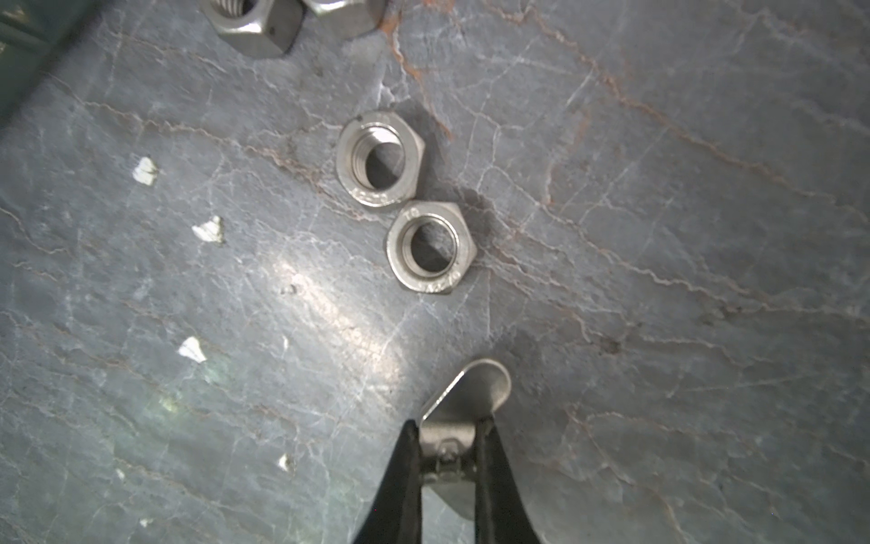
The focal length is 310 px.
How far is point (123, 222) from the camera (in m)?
0.108
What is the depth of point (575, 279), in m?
0.092
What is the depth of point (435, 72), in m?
0.091
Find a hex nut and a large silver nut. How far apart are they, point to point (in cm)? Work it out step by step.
Hex nut: pixel (373, 129), depth ≈ 8.3 cm
Large silver nut: pixel (258, 25), depth ≈ 8.5 cm
Difference in the image plane ≈ 4.3 cm
Depth difference = 8.5 - 8.3 = 0.2 cm
Distance = √(difference in the image plane² + depth difference²) = √(4.3² + 0.2²) = 4.3 cm
